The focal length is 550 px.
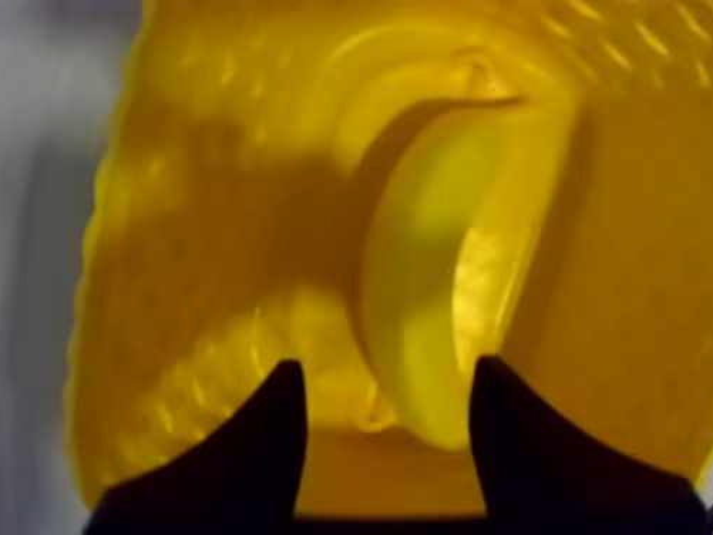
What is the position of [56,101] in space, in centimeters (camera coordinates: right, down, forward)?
(-15.0, -8.2, 23.6)

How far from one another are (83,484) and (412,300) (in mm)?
142

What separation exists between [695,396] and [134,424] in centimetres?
18.1

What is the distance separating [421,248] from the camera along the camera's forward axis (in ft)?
0.722

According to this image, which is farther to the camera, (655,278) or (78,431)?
(655,278)

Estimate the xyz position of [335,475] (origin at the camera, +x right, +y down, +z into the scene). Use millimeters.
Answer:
(-10, 92, 231)

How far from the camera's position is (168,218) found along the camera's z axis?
0.167m

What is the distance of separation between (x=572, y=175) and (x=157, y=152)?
0.170m

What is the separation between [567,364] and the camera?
216mm

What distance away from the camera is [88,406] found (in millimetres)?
139

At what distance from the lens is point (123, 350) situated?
15.5 cm

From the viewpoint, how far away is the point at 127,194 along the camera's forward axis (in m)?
0.144

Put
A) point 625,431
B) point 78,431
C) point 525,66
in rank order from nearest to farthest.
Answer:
point 78,431
point 625,431
point 525,66

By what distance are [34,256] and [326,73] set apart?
17.1 cm

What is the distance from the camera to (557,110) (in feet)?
0.727

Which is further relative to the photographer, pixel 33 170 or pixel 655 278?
pixel 33 170

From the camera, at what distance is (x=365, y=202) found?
0.757 feet

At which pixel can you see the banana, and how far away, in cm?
(443, 271), 22.4 cm
